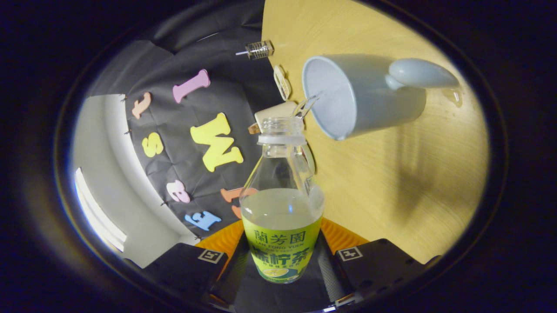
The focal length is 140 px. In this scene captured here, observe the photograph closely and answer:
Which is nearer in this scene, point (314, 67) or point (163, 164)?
point (314, 67)

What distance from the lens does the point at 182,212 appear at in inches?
40.57

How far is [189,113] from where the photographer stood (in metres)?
0.695

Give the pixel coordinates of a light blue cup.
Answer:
(370,95)

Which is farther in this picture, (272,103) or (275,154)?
(272,103)

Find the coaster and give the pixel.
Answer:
(272, 115)

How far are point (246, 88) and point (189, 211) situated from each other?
1268mm

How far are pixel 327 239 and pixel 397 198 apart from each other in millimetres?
151

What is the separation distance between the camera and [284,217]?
0.078m

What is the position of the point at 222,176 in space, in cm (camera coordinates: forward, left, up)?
(87.7, 40.2, -13.1)

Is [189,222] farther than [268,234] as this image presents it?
Yes

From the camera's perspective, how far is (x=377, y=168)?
194 mm

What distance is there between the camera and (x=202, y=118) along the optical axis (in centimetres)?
71.3

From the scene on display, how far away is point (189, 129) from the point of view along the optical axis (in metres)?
0.739

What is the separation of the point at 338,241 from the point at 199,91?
3.090ft

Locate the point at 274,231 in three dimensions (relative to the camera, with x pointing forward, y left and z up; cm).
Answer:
(7.7, 0.5, -5.2)

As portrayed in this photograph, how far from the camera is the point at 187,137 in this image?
2.503 feet

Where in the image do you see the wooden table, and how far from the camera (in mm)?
[391,191], 162 mm

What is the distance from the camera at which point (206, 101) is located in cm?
66.7

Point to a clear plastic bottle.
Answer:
(281, 191)

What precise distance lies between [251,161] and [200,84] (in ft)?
2.142
